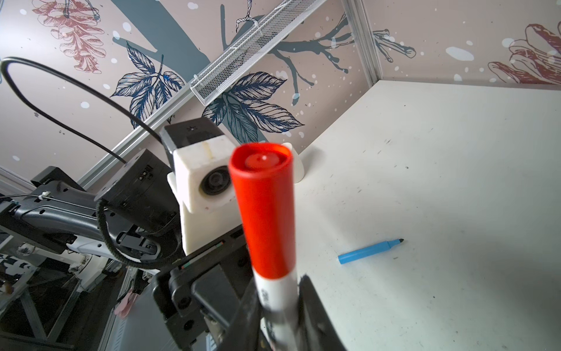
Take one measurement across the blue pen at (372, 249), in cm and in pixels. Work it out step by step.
Physical size ≈ 11.9 cm
Edge pixels: (339, 260), (403, 240)
Apparent size = √((403 - 339)² + (260 - 240)²) = 67 px
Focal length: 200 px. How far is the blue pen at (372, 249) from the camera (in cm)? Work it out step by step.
Depth = focal length · physical size / apparent size = 200 · 11.9 / 67 = 35.5 cm
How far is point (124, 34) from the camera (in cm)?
47.6
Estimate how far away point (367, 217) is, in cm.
41.7
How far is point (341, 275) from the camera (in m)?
0.376
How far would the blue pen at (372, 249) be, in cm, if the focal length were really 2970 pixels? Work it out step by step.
Depth = focal length · physical size / apparent size = 2970 · 11.9 / 67 = 527.5 cm
